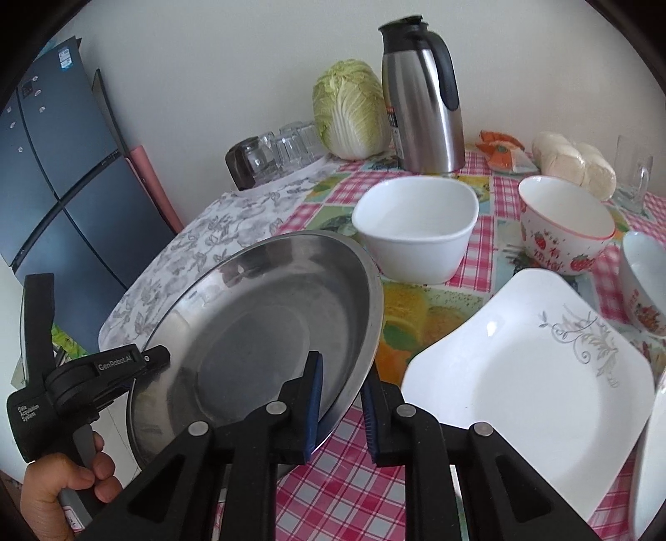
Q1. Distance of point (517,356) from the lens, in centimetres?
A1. Roughly 14.6 centimetres.

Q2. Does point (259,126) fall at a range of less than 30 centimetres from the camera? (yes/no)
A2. No.

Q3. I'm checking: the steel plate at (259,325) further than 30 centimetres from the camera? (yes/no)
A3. No.

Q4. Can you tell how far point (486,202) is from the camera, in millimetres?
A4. Roughly 277 millimetres.

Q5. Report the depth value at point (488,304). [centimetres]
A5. Roughly 15.9 centimetres.

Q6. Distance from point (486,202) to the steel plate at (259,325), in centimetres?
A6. Roughly 30.5 centimetres.

